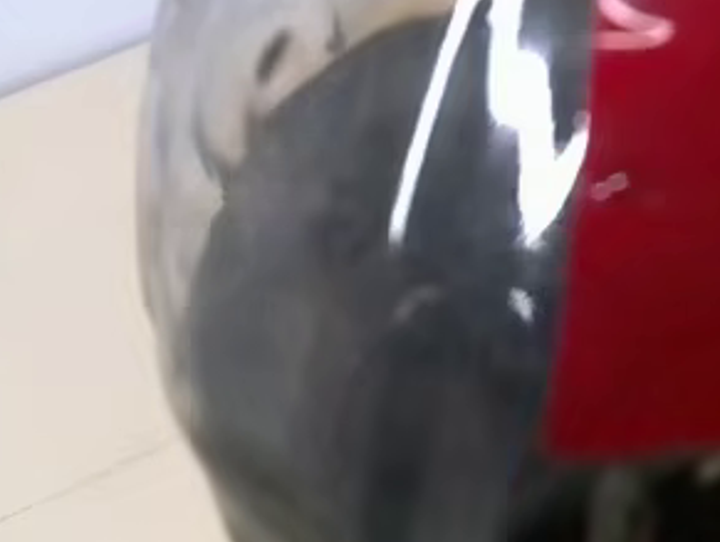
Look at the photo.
> please estimate depth for the surface at (399,434)
No need to be exact.
116 millimeters
> In this picture, how far from the camera is the surface at (280,295)? No need to be exact.
141 millimeters
> Can you tell how far the surface at (402,310) is from the camera? No need to be exact.
127 millimeters
> What's the distance from my viewpoint to the surface at (256,327)? No need to be exact.
142 millimeters
> From this vantage point, how far off is the surface at (288,347)? No need to be exact.
135 millimeters
> If I drew a straight line from the surface at (407,320) to the surface at (280,295), how long would it be? No need to be exact.
23 millimeters
> what depth is the surface at (436,335) at
No need to be exact.
123 millimeters
> Tell me how far it is between the surface at (436,335) and the surface at (288,347). No need to be exact.
23 millimeters
